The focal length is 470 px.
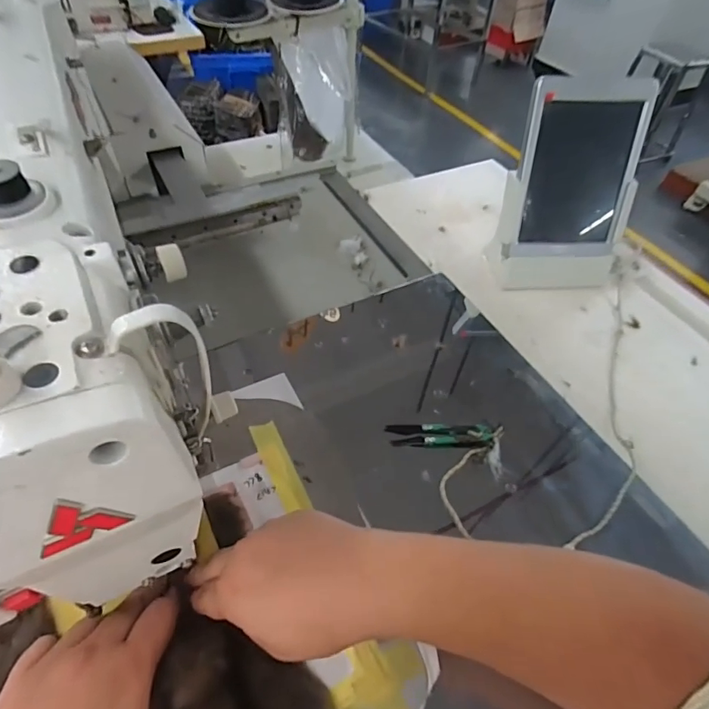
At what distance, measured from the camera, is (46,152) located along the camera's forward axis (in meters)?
0.29

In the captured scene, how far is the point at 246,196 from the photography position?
62.4 centimetres

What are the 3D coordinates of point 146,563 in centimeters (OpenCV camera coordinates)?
(-12.5, 12.6, 28.1)

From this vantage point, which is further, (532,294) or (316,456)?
(532,294)

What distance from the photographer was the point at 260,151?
1049mm

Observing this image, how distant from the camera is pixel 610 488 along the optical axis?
0.45 m

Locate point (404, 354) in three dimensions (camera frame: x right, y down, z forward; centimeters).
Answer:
(5.7, 0.0, 54.0)

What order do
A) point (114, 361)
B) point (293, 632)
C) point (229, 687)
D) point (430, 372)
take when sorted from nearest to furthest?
1. point (114, 361)
2. point (293, 632)
3. point (229, 687)
4. point (430, 372)

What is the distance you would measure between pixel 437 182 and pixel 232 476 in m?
0.61

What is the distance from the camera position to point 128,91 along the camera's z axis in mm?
742

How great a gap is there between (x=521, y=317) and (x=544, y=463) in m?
0.23

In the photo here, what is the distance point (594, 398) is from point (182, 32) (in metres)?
1.74

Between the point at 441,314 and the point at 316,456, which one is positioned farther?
the point at 441,314

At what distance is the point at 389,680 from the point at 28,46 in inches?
23.07

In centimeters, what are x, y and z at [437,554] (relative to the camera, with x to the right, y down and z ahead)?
(5.5, 13.2, 30.9)

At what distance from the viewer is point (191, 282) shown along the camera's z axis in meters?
0.60

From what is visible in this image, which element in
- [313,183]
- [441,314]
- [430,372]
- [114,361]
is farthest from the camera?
[313,183]

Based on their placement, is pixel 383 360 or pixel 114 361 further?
pixel 383 360

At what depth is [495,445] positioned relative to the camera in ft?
1.53

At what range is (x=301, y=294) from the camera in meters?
0.61

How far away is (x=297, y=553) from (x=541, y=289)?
20.41 inches

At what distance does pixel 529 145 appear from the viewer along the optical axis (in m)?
0.56

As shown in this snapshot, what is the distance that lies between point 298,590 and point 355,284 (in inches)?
16.61
